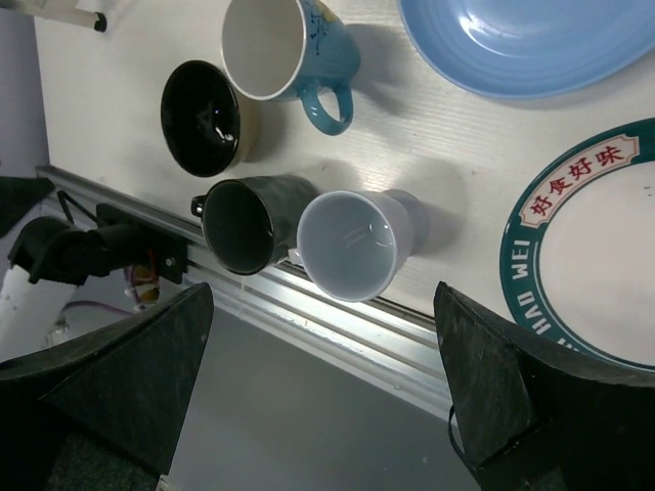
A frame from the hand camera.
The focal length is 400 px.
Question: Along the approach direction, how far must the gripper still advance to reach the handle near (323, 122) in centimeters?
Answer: Close to 17.9 centimetres.

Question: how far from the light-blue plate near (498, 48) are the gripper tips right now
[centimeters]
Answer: It measures 25.2 centimetres.

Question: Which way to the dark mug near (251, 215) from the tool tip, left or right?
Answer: I'd say left.

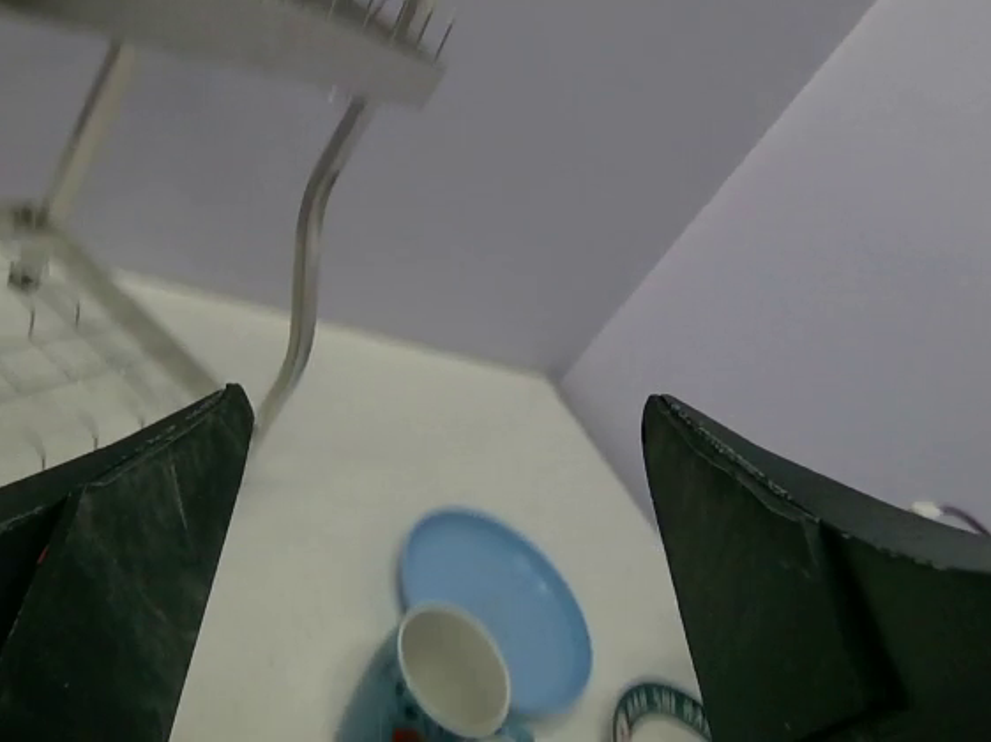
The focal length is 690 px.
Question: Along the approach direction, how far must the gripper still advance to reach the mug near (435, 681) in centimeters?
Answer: Close to 2.2 centimetres.

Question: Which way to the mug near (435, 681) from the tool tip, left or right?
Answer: I'd say left.

